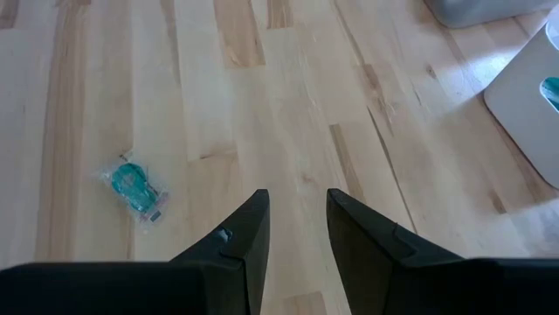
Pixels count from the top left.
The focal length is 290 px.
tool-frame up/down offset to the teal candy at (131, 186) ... Down: 4.6 centimeters.
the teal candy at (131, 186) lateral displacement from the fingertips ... Left: 12.7 centimeters.
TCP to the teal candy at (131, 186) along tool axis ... 10.5 centimeters.
